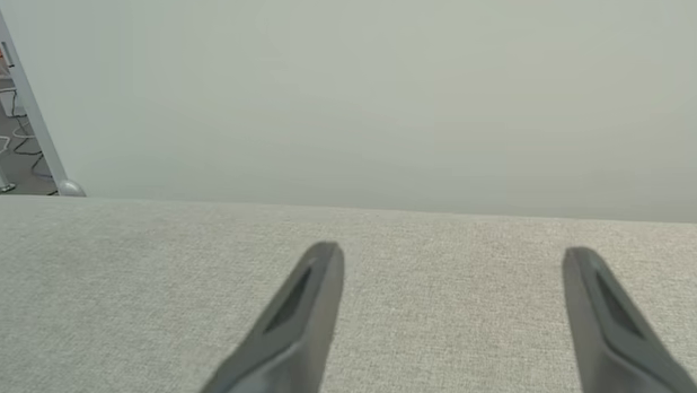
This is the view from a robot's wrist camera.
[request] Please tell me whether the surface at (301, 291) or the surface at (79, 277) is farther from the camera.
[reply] surface at (79, 277)
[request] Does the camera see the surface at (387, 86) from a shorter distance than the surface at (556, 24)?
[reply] no
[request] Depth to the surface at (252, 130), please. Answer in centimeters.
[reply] 75.5
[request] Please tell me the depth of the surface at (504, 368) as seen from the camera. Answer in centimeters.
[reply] 29.8
